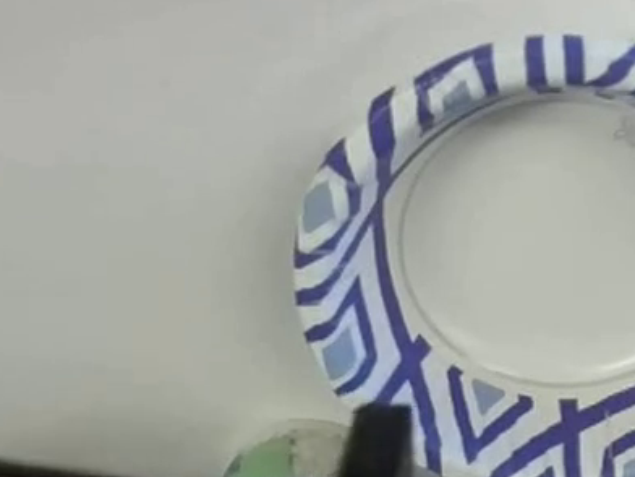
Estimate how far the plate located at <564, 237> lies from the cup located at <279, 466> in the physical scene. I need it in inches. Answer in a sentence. The vector from the cup located at <279, 466> to the plate located at <564, 237> has a length of 4.6 inches.
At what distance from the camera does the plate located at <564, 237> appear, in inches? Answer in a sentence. Looking through the camera, the plate located at <564, 237> is about 13.8 inches away.
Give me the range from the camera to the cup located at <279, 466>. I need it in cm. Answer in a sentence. The cup located at <279, 466> appears at a camera distance of 38.1 centimeters.
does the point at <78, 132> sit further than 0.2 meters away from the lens yes
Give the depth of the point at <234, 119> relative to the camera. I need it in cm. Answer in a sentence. From the lens, the point at <234, 119> is about 35.7 centimeters away.
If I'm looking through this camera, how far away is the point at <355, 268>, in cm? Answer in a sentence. The point at <355, 268> is at a depth of 34.4 centimeters.
